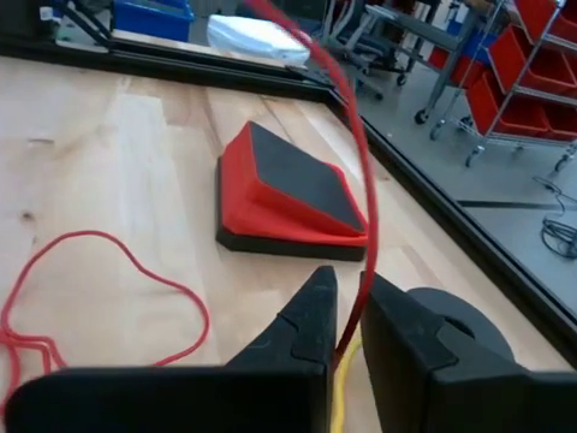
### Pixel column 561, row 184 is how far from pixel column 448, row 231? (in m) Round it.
approximately 3.22 m

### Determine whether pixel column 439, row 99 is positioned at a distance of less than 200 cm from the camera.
no

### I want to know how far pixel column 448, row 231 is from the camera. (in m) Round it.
approximately 0.35 m

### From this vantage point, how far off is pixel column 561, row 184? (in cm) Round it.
approximately 288 cm

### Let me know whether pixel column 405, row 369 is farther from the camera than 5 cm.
yes

